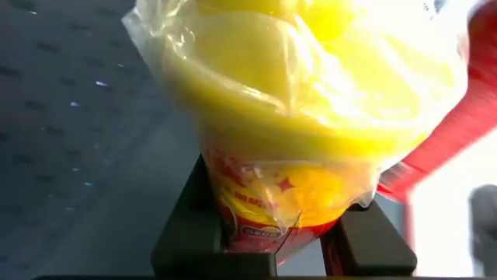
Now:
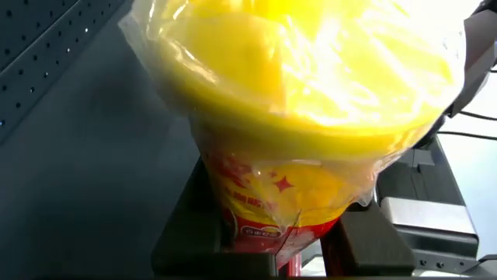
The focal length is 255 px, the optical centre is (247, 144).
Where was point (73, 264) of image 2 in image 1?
out of view
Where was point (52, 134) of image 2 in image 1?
[161, 160]
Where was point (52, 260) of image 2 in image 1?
out of view
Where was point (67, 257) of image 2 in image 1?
out of view
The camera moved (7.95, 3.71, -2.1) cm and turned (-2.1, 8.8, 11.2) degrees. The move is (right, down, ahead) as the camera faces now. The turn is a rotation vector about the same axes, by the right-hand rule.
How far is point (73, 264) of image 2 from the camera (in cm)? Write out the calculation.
In image 1: out of view, so can't triangulate
Depth by eye ≈ 19.4 cm
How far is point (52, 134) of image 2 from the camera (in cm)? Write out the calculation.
In image 1: (161, 160)
Lens distortion: small
Corrected for the turn = (161, 160) rotated by (2.1, -8.8, -11.2) degrees = (119, 173)
Disparity in x = 119 - 52 = 67 px
Pixels from centre = 119 - 247 = -128 px
Depth = (focal length × move right - pixels from centre × move ahead) / disparity = (255 × 7.95 - (-128) × (-2.1)) / 67 = (2027.25 - 268.8) / 67 = 1758.45 / 67 = 26.2 cm
